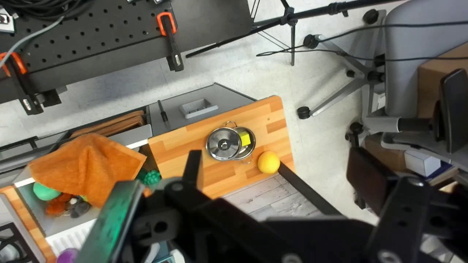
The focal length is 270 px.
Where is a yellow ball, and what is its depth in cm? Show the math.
Pixel: (268, 162)
Endpoints: (257, 162), (280, 162)
Size in pixels = 280 − 257 = 23 px
Real size ≈ 6.5 cm
Depth = focal length × real size / size in pixels = 270 × 6.5 / 23 = 76.3 cm
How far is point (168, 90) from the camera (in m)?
1.196
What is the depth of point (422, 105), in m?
0.987
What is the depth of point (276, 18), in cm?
91.8
